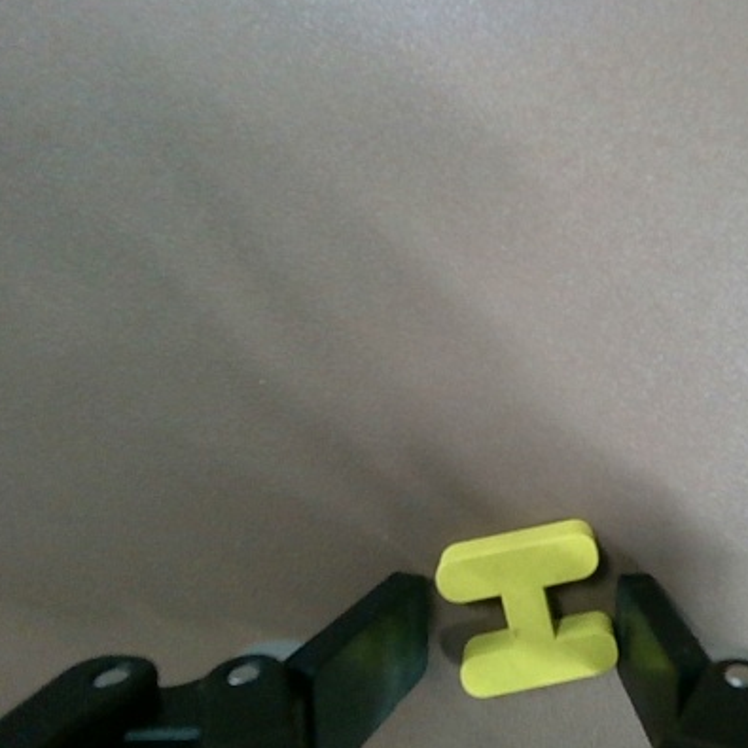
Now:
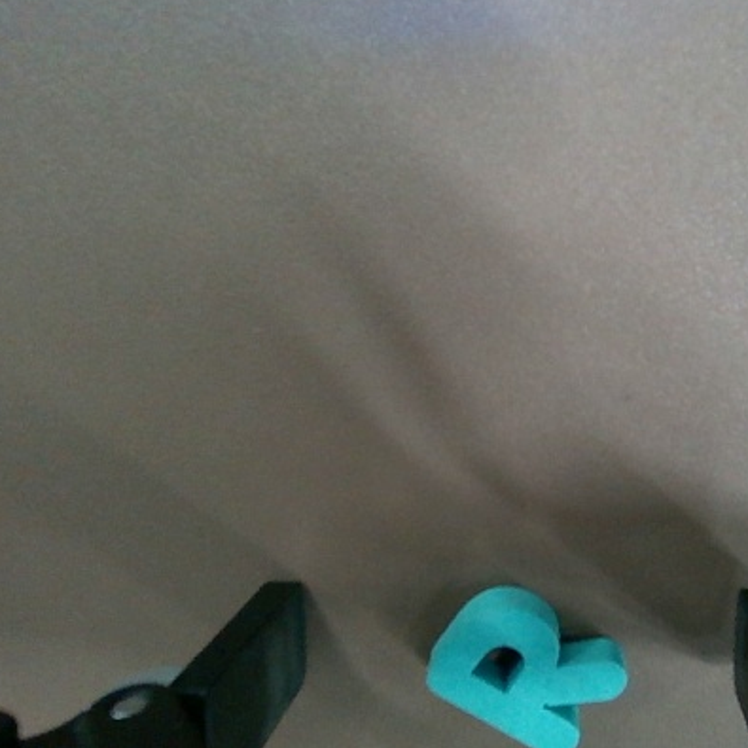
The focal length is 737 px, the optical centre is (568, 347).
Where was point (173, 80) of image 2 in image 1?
[16, 389]
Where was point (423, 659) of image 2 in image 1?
out of view
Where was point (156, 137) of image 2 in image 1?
[3, 436]
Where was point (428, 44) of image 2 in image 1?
[229, 345]
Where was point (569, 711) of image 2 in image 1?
out of view
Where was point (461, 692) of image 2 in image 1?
out of view
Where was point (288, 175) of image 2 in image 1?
[118, 459]
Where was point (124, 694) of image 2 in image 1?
on the gripper
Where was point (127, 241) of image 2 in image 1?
out of view
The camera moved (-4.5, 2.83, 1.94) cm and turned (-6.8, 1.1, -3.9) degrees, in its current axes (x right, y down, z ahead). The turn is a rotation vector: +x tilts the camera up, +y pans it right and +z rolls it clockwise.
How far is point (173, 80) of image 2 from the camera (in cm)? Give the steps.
In image 1: (16, 389)
Lens distortion: small
Corrected for the turn = (16, 389) rotated by (6.8, -1.1, 3.9) degrees = (-7, 263)
Shift in y = 263 - 80 = 183 px
Pixels from centre = 263 - 347 = -84 px
Depth = (focal length * move down - pixels from centre * move ahead) / shift = (737 * 2.83 - (-84) * 1.94) / 183 = (2085.71 - (-162.96)) / 183 = 2248.67 / 183 = 12.3 cm
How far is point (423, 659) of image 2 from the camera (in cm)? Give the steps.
In image 1: out of view, so can't triangulate
Depth by eye ≈ 14.7 cm
